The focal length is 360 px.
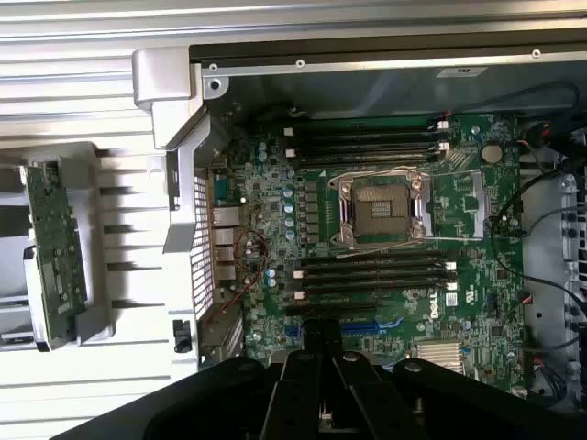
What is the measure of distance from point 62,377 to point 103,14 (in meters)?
0.384

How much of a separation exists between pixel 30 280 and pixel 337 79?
290mm

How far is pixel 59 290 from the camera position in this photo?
0.316 meters

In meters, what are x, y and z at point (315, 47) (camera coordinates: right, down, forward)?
(0.013, -0.102, 0.207)

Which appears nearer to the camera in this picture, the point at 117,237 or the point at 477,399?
the point at 477,399

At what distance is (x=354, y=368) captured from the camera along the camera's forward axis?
0.332 ft

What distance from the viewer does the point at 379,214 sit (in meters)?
0.359

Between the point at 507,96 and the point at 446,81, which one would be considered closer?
the point at 446,81

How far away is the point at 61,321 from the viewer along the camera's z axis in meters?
0.318

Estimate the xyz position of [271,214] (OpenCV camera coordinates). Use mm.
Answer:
(-21, -9, 360)

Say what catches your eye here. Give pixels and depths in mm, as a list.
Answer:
- ram (55, 249): 316 mm
- processor socket (382, 208): 359 mm

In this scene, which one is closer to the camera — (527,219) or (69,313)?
(69,313)

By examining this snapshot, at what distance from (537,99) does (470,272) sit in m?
0.169

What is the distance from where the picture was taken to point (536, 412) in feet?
0.257

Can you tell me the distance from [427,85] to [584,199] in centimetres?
20.9

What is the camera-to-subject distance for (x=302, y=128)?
1.164 feet

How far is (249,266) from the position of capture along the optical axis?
360 millimetres

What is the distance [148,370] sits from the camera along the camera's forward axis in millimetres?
379
